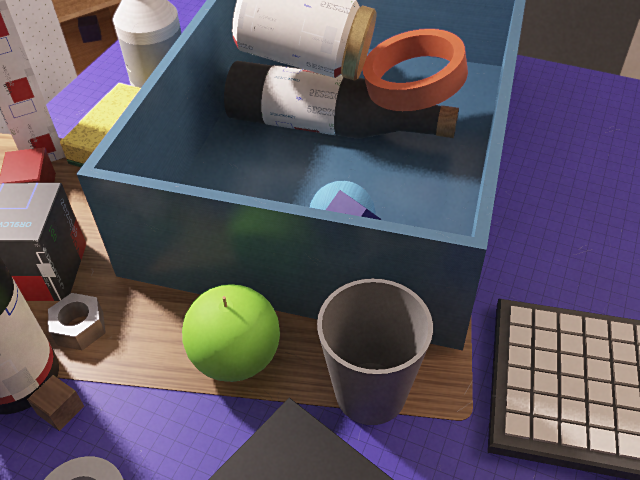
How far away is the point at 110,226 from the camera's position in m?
0.548

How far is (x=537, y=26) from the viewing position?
1612mm

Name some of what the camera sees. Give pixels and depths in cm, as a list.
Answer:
- bottle (322, 104): 67.4 cm

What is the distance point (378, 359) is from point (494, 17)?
16.77 inches

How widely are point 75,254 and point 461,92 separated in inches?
17.21

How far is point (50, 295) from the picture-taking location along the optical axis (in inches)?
22.72

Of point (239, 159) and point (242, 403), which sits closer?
point (242, 403)

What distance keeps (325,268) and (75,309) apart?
0.698ft

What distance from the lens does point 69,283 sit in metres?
0.586

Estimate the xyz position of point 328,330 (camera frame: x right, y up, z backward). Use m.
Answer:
(0.006, -0.062, -0.474)

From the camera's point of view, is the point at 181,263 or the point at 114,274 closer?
the point at 181,263

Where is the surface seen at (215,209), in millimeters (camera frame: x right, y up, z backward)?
(-75, 22, -497)

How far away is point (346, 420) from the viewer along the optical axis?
0.505 meters

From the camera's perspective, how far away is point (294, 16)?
0.596 metres

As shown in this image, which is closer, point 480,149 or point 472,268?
point 472,268

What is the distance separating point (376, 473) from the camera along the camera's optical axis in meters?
0.445

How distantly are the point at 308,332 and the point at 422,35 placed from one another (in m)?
0.311

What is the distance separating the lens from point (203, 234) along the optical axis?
0.523m
